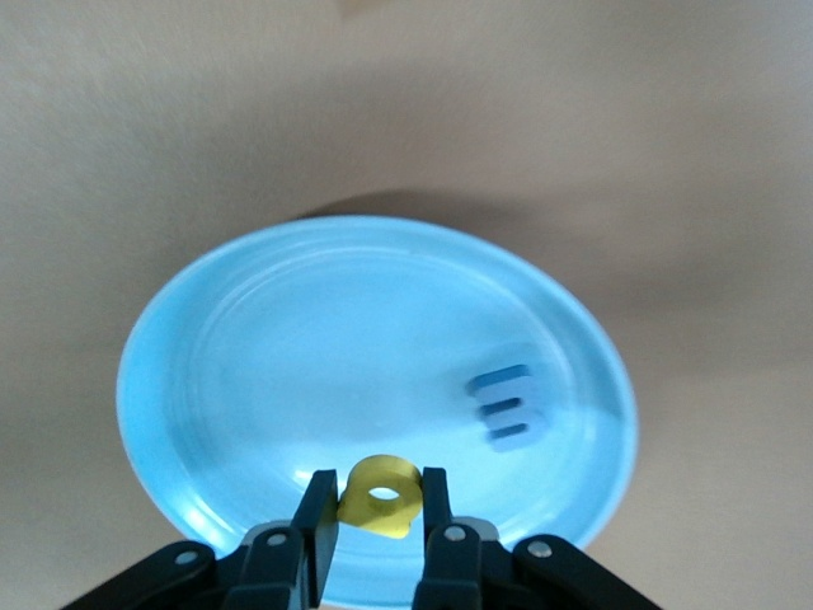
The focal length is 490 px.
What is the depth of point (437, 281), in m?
0.173
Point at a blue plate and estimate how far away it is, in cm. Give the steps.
Location: (334, 342)
Endpoints: (118, 391), (626, 376)
Span in pixels = √((626 - 118)² + (391 - 376)²) = 508 px
Actual span ≈ 18.2 cm
Distance from the camera = focal length × actual span / span in pixels = 490 × 18.2 / 508 = 17.6 cm
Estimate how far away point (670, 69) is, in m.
0.146
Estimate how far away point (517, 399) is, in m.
0.197
